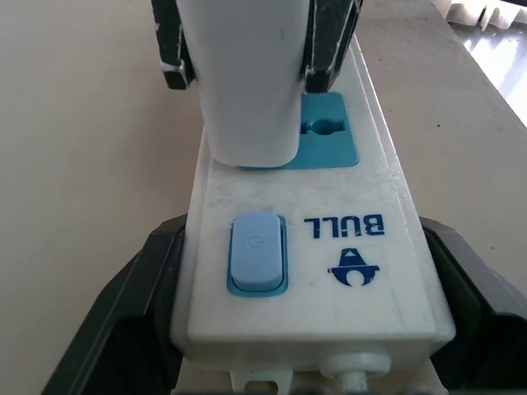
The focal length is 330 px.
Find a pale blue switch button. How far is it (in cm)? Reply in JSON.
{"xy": [257, 262], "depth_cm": 7.1}
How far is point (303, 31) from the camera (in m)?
0.061
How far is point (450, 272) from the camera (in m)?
0.069
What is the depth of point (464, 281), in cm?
6.5
